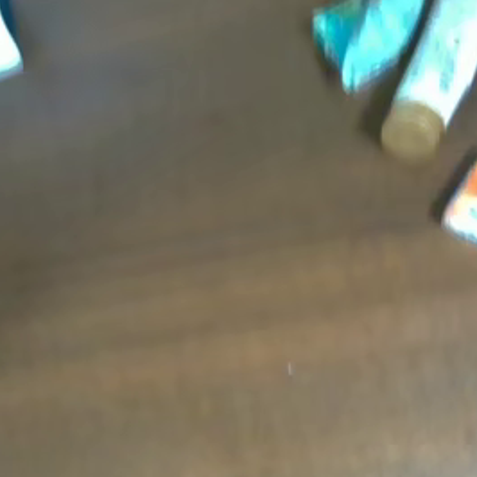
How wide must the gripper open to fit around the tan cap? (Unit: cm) 4.9
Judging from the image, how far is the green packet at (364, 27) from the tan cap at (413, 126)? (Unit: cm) 9.9
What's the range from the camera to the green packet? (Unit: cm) 50.4
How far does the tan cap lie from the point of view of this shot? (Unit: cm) 48.9
